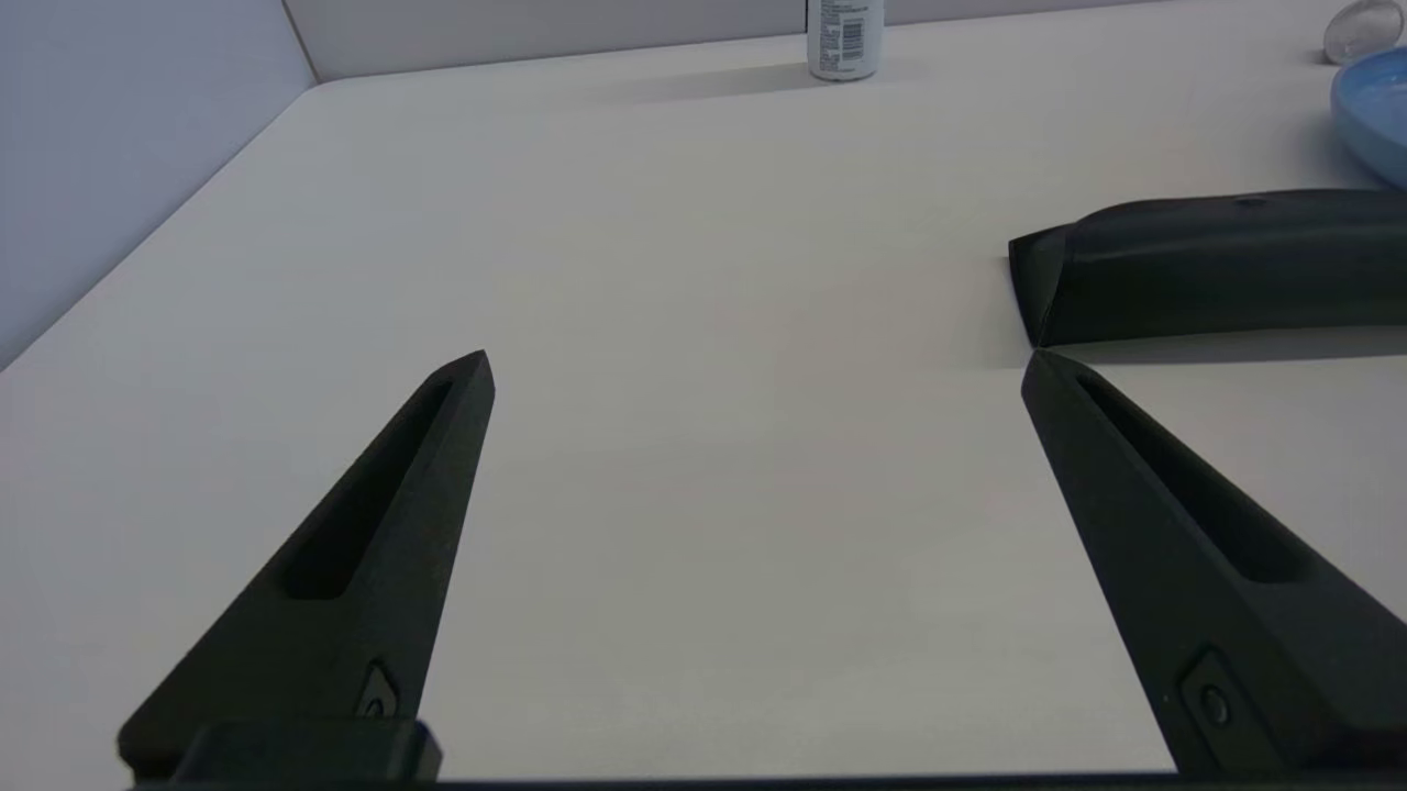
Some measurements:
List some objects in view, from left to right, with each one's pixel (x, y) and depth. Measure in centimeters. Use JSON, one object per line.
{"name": "black plastic object", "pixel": [342, 621], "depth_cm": 6.9}
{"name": "black plastic object", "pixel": [1251, 653], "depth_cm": 6.9}
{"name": "black plastic object", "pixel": [1304, 258], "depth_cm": 24.2}

